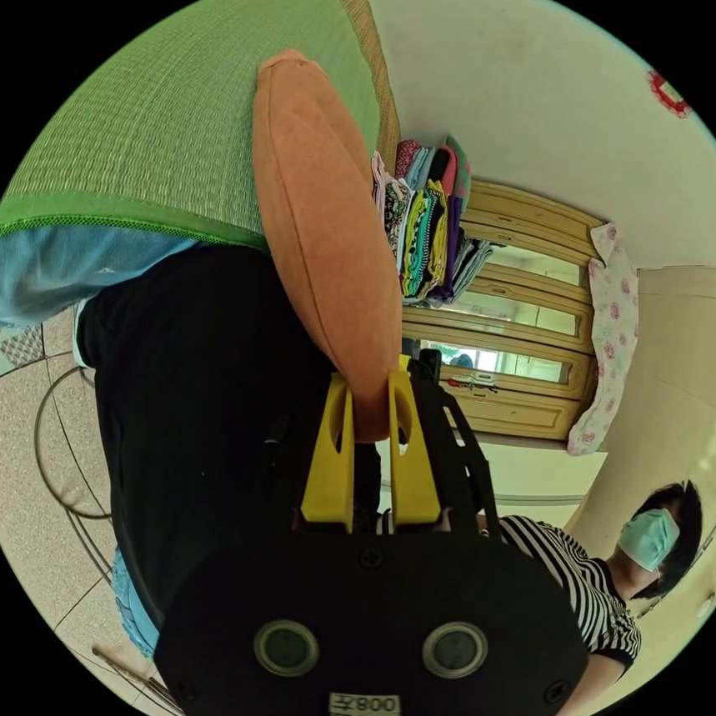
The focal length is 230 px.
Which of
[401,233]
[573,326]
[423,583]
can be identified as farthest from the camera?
[573,326]

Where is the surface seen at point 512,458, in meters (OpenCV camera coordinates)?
(1.346, 0.849, 1.643)

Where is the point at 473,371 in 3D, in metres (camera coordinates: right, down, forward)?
(0.903, 0.092, 1.703)

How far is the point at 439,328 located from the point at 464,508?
5.895ft

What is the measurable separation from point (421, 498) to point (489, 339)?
187.6 centimetres

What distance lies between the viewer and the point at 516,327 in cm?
156.4

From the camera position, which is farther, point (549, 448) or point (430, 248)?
point (549, 448)

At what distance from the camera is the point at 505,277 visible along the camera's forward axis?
1.52 metres

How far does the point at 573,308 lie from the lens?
4.518 feet

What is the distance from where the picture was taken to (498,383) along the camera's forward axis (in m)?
1.66

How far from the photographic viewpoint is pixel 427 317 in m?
1.74

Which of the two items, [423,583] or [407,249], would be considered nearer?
[423,583]

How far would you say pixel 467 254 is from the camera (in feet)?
4.00

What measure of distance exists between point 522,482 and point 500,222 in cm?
224.0

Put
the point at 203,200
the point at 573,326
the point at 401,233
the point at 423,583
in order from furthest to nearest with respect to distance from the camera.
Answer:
the point at 573,326 > the point at 401,233 > the point at 203,200 > the point at 423,583

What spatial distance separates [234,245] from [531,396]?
2128 millimetres

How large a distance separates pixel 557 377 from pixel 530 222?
1274 millimetres

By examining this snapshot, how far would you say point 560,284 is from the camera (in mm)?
1385

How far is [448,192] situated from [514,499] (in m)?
2.59

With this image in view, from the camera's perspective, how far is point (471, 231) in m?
1.49

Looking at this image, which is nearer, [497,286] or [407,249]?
[407,249]

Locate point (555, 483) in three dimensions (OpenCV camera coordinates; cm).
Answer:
(192.6, 118.3, 155.0)

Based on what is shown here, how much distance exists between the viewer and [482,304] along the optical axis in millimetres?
1620
